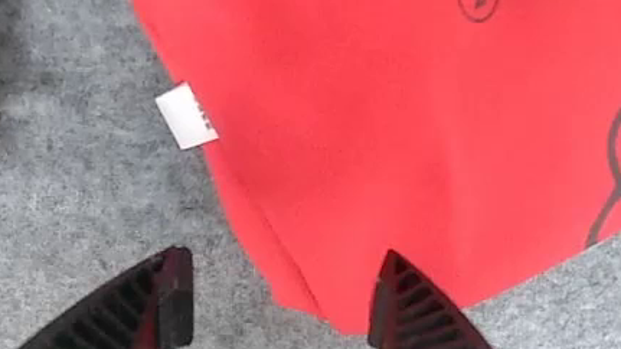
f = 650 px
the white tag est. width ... 15 mm
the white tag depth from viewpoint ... 150 mm
